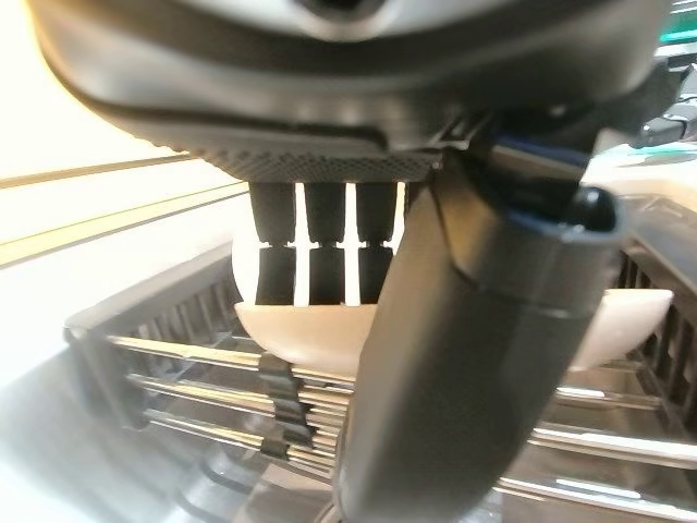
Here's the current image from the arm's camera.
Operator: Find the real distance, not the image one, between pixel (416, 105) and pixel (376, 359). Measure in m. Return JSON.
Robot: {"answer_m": 0.053}
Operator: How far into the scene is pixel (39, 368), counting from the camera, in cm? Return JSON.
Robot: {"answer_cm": 21.4}
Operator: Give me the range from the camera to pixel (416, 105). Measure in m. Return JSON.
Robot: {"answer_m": 0.053}
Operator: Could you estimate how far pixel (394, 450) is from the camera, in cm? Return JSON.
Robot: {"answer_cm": 7.4}
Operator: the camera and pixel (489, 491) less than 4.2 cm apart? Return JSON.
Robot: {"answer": false}
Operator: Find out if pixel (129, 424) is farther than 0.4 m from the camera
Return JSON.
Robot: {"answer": false}
